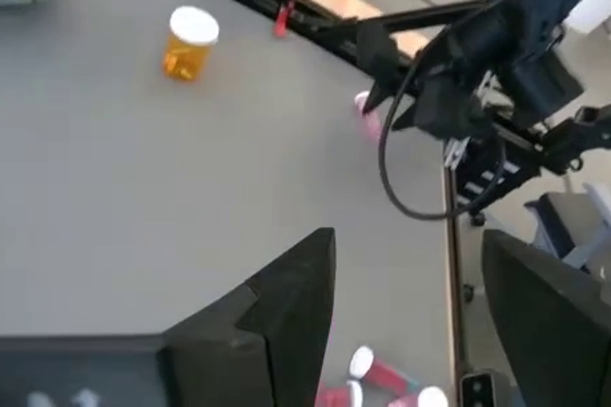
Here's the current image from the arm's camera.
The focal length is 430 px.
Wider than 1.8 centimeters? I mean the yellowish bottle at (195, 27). Yes.
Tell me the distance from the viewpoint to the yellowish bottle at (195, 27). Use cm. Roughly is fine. 42 centimeters.
